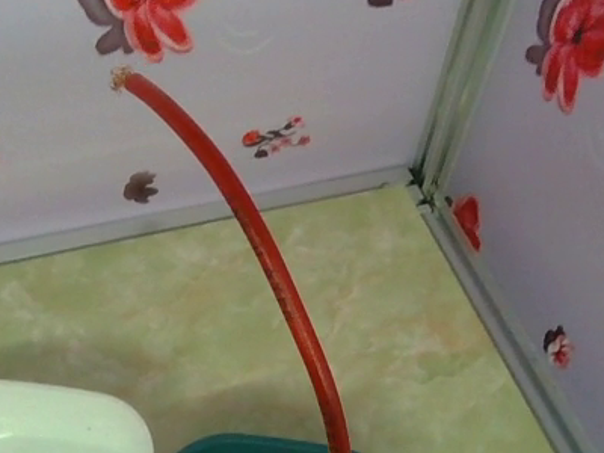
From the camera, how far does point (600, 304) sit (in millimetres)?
469

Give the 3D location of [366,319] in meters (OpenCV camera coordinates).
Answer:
(0.058, 0.084, 0.522)

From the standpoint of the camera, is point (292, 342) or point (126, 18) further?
point (292, 342)

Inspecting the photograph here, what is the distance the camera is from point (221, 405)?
1.521 feet

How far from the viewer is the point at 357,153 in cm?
63.6

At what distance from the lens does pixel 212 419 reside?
456 millimetres

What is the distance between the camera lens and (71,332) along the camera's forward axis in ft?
1.635

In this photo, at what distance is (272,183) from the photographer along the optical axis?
2.062 feet

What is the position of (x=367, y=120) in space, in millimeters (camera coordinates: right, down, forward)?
(67, -107, 605)

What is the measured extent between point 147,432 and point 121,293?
17.2cm

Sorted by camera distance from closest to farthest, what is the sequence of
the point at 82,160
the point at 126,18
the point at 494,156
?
the point at 126,18
the point at 82,160
the point at 494,156

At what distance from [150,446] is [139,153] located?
0.274 meters

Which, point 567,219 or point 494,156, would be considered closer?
point 567,219

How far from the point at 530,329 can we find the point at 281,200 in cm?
28.5

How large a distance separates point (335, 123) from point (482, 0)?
0.173 m

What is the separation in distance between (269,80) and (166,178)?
140 millimetres

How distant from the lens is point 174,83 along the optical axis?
50.5 cm

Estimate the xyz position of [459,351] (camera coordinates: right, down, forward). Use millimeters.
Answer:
(139, 110, 507)

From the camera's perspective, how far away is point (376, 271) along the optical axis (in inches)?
21.97

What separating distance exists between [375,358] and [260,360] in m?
0.098

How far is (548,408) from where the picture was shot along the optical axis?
1.625 feet

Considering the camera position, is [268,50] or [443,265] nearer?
[268,50]

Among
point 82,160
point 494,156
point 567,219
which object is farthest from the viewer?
point 494,156
